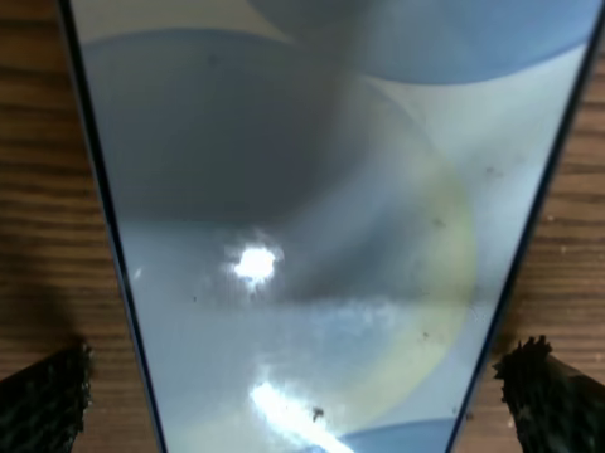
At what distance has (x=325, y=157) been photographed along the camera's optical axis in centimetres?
7.3

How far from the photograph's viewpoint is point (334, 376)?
3.86 inches

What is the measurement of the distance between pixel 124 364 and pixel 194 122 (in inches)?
2.60

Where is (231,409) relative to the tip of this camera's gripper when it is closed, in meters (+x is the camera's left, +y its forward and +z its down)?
(0.013, 0.006, 0.012)

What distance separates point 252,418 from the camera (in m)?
0.103

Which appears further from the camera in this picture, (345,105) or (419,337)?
(419,337)

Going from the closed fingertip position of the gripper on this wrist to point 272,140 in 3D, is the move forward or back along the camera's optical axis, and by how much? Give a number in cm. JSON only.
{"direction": "back", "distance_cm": 2.5}

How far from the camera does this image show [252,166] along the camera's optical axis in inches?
2.85

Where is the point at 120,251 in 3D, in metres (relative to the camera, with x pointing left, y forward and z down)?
(0.037, 0.081, 0.005)

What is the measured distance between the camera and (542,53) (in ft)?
0.222

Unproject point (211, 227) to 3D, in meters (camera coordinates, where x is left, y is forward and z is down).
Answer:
(0.018, 0.078, 0.000)

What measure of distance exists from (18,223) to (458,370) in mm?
104

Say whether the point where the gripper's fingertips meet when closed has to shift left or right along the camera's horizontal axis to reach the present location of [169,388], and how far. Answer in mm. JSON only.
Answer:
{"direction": "left", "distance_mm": 27}

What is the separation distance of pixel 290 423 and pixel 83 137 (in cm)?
8.3

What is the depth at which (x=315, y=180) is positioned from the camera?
74 millimetres

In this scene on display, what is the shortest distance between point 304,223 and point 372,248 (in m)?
0.015

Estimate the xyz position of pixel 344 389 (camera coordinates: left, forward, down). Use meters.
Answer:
(-0.010, 0.100, 0.040)

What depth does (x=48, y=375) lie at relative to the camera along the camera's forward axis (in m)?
0.080

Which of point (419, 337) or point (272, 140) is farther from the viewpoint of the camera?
point (419, 337)

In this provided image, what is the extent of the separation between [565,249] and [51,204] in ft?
0.348

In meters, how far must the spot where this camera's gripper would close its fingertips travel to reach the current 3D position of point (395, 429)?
0.038

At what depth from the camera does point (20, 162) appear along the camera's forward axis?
0.072 metres

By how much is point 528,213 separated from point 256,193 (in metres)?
0.054

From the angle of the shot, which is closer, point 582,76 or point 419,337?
point 582,76

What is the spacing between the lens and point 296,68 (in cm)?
6.5
